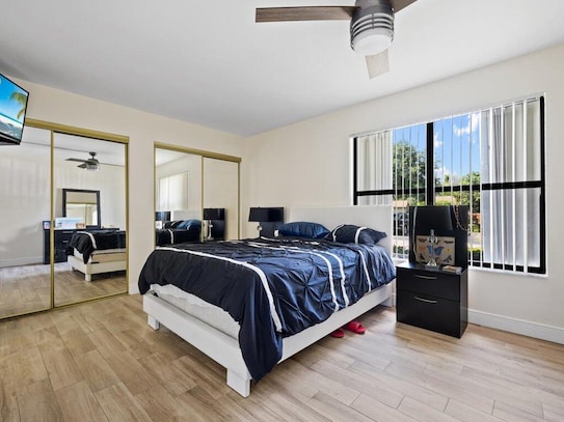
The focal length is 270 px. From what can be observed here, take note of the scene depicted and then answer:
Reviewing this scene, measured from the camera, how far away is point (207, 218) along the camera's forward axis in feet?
16.3

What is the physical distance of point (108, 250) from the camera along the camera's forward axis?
389cm

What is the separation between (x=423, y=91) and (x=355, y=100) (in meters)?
0.83

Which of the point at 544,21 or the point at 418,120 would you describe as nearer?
the point at 544,21

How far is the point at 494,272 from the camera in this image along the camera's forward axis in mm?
2748

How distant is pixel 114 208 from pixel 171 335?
7.30 ft

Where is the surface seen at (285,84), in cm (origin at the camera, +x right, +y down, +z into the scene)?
(4, -152, 322)

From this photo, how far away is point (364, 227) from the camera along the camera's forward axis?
3517 millimetres

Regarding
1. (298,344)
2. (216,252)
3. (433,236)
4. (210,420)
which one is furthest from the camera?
(433,236)

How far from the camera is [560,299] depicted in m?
2.39

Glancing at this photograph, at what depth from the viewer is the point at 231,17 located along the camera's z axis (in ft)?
6.90

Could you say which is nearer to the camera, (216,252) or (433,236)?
(216,252)

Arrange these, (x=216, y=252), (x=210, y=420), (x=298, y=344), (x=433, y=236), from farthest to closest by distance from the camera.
(x=433, y=236), (x=216, y=252), (x=298, y=344), (x=210, y=420)

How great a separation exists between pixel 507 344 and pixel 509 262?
798 millimetres

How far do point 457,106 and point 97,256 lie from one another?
496cm

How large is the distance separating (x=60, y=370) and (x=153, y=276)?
93cm

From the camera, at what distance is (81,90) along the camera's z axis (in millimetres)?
3406

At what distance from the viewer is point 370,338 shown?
252 centimetres

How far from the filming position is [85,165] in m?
3.66

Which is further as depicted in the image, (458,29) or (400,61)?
(400,61)

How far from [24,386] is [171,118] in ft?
12.2

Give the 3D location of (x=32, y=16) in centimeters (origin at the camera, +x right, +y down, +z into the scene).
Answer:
(-194, -152, 212)

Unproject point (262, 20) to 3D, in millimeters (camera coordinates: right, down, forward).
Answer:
(-122, -1190, 1671)
